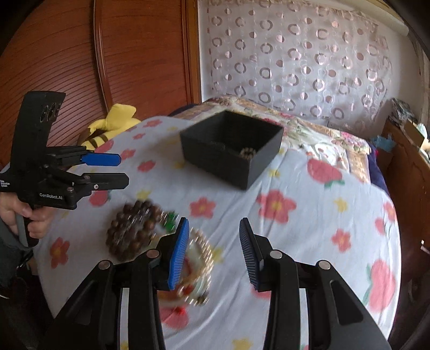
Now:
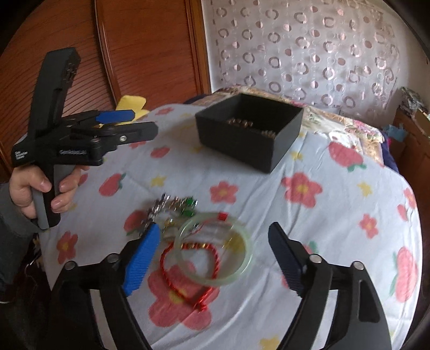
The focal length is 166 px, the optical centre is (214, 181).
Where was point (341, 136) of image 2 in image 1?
[327, 148]
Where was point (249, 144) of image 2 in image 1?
[227, 164]
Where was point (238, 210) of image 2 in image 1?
[215, 225]
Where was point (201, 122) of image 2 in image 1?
[185, 140]
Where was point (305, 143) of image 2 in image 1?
[284, 160]
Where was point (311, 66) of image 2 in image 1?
[302, 77]
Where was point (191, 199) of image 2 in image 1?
[173, 213]
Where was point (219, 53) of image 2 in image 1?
[212, 62]
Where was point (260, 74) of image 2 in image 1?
[251, 84]
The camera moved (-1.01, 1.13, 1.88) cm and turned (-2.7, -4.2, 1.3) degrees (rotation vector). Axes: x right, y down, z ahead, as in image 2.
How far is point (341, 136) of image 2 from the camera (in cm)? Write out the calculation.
Same point in image 1: (327, 148)
Lens distortion: too large to triangulate
Depth by eye ≈ 72.3 cm
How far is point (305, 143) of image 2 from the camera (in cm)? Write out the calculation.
Same point in image 1: (284, 160)
Lens distortion: too large to triangulate
Depth by eye ≈ 24.7 cm
